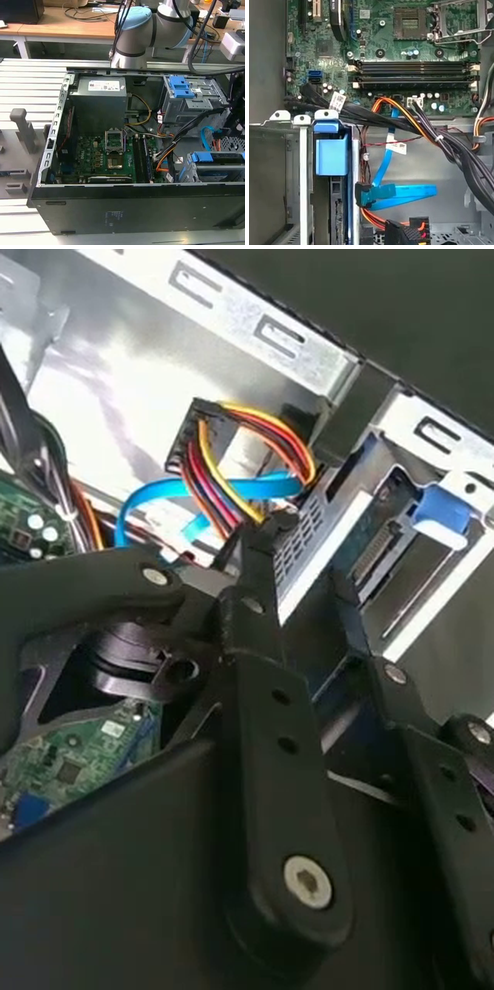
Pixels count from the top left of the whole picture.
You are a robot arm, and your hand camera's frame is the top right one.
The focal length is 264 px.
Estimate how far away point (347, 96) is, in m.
0.34
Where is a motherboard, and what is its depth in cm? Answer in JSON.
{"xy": [413, 37], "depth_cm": 33.5}
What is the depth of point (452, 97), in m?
0.34
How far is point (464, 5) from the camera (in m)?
0.34
